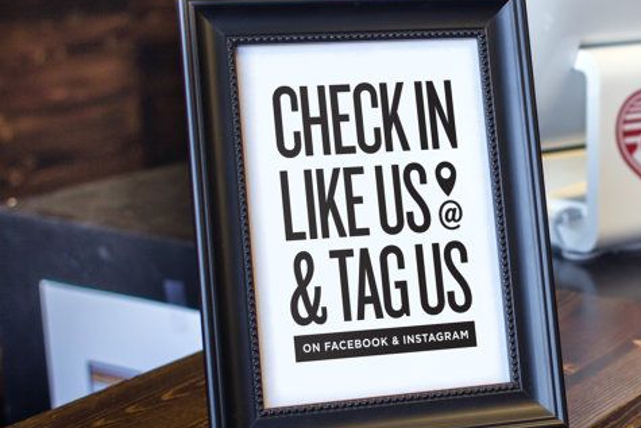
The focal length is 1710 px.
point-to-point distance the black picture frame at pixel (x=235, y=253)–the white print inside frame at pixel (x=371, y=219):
0.07 m
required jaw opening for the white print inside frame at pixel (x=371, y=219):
0.12 m
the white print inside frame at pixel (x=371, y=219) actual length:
0.18 m
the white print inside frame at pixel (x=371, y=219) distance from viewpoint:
0.85 m
